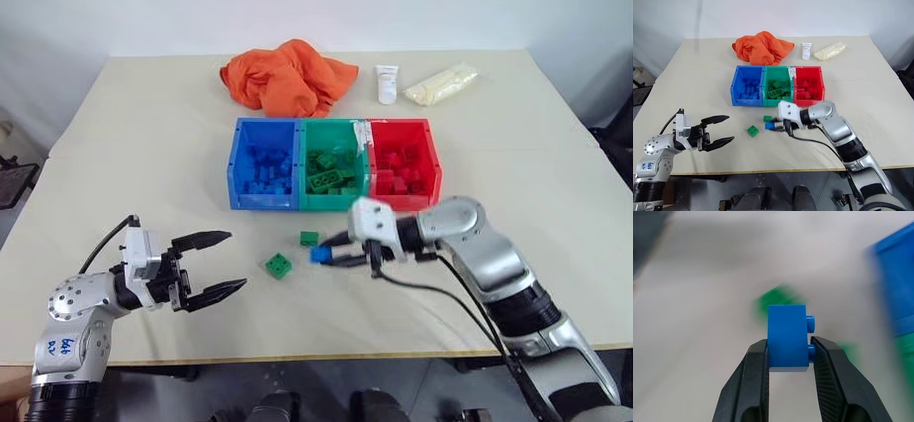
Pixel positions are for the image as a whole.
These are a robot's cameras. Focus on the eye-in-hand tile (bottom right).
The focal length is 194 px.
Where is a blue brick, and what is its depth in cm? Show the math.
Position in the image: (788, 339)
Endpoints: (791, 304), (791, 371)
Size in the image = 371 - 304 = 67 px
Real size: about 3.4 cm
Distance = focal length * real size / size in the image = 194 * 3.4 / 67 = 9.8 cm
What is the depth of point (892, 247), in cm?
20.2
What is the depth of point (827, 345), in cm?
8.1
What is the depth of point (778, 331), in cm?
9.5
